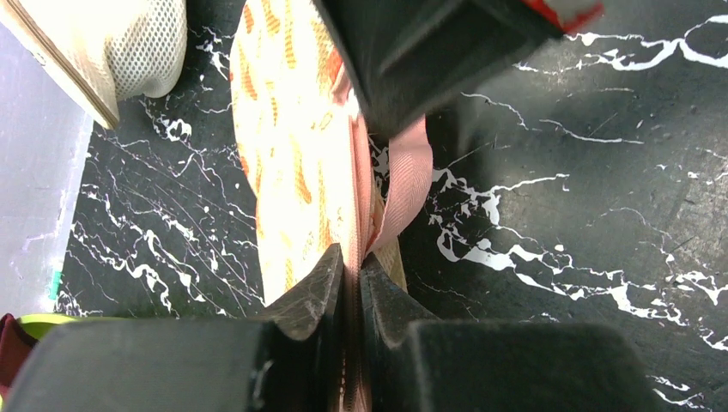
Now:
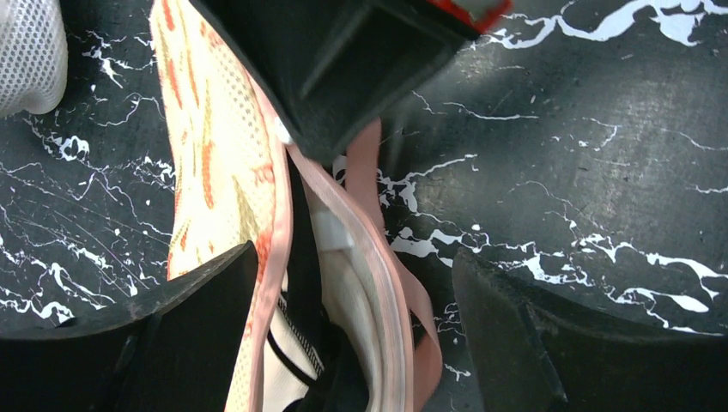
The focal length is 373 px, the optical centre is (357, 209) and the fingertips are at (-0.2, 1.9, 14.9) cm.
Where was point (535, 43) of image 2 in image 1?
[649, 66]
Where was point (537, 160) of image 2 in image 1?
[637, 187]
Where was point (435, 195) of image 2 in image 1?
[520, 210]
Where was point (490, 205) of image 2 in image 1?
[578, 227]
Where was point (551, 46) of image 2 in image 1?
[668, 70]
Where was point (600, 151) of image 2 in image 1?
[713, 185]
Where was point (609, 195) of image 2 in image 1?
[719, 232]
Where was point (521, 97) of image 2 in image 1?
[626, 121]
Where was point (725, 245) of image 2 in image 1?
out of view
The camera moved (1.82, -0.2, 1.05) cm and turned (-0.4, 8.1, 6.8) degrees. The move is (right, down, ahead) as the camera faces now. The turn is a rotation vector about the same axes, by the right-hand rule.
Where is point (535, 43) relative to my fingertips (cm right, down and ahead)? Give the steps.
Match in image 1: (649, 66)
Lens distortion: small, but there's too little parallax to triangulate reliably
Estimated depth ≈ 20.7 cm
Right of the camera ≈ 10.0 cm
Down from the camera ≈ -9.4 cm
Offset = (right, down, depth) - fingertips = (10.0, -9.4, 20.7) - (-0.2, 1.9, 14.9) = (10.2, -11.3, 5.8) cm
Between the fingers? no
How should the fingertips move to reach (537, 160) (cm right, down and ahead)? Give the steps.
Match in image 1: (637, 187)
Lens distortion: small, but there's too little parallax to triangulate reliably
Estimated depth ≈ 20.9 cm
Right of the camera = (x - centre x) · depth / focal length = (537 - 357) · 20.9 / 373 = 10.1 cm
Down from the camera = (y - centre y) · depth / focal length = (160 - 209) · 20.9 / 373 = -2.7 cm
Offset = (right, down, depth) - fingertips = (10.1, -2.7, 20.9) - (-0.2, 1.9, 14.9) = (10.3, -4.6, 6.0) cm
Between the fingers? no
